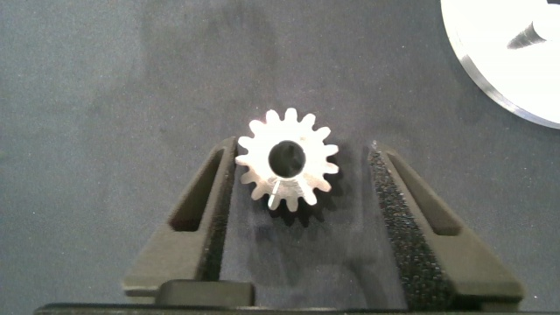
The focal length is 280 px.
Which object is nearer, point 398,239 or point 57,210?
point 398,239

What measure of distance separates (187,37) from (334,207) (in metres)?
0.112

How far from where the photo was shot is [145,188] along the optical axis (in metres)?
0.139

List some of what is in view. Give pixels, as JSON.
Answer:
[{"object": "loose gear", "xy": [287, 159]}]

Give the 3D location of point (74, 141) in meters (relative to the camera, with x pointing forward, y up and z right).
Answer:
(0.140, 0.008, -0.102)

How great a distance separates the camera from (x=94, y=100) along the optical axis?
140 mm

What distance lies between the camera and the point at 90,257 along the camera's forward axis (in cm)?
13.8

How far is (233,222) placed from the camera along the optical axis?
0.138 meters

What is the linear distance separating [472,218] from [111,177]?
17.9 cm

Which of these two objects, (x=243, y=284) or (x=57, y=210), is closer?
(x=243, y=284)

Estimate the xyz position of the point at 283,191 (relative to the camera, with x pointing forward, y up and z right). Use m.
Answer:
(0.114, -0.014, 0.001)

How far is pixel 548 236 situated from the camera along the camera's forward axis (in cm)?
13.9

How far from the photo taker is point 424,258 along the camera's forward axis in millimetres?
77

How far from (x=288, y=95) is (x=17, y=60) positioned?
0.136 meters

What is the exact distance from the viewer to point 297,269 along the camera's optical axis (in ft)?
0.452

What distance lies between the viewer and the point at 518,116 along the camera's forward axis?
0.140 meters

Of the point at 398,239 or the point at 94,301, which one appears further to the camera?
the point at 94,301

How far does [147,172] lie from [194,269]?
87 mm
